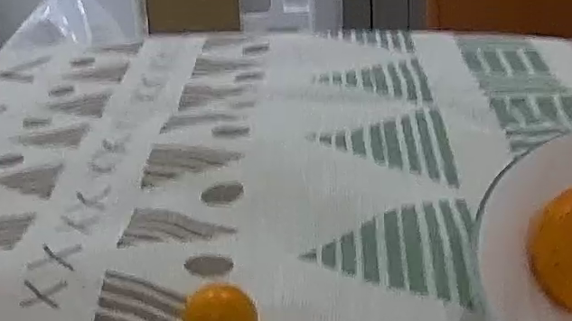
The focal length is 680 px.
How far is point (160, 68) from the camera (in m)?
0.445
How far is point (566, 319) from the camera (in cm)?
20.1
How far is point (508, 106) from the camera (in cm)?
33.0
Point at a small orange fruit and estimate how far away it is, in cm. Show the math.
Pixel: (220, 314)
Endpoints: (182, 320), (257, 320)
Size in the image = 257 - 182 = 75 px
Actual size ≈ 2.5 cm
Distance = focal length · actual size / size in the image = 680 · 2.5 / 75 = 22.7 cm
